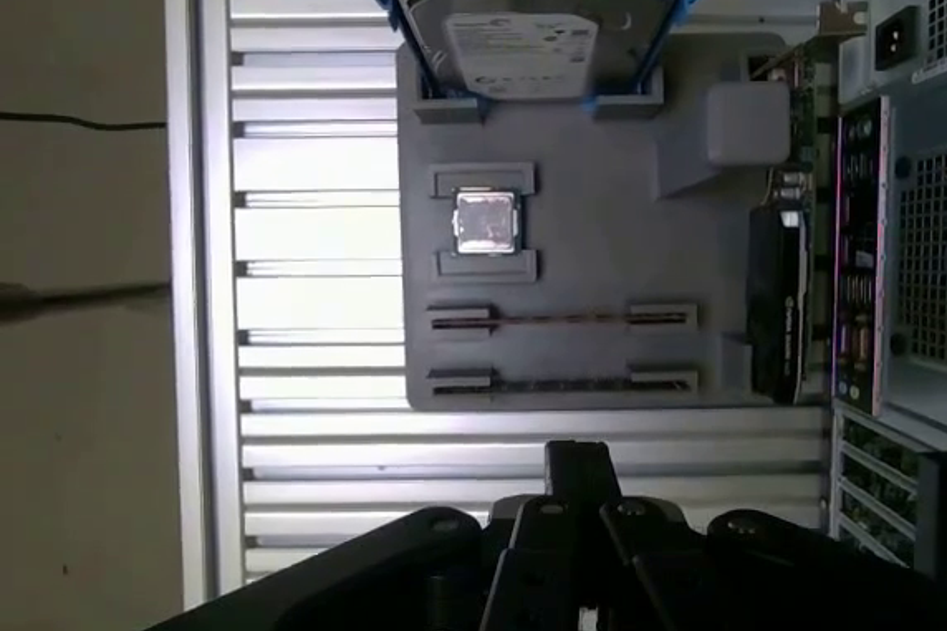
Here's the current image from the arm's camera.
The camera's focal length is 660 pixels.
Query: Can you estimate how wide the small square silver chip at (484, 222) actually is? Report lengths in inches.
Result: 1.4 in
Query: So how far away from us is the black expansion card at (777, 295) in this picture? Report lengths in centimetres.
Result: 30.0 cm
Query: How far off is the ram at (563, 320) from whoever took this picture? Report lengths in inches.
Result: 14.3 in
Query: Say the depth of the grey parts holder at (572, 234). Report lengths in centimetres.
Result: 36.2 cm
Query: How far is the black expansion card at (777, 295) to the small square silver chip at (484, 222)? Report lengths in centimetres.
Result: 15.2 cm
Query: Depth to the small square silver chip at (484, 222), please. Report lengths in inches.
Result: 13.8 in
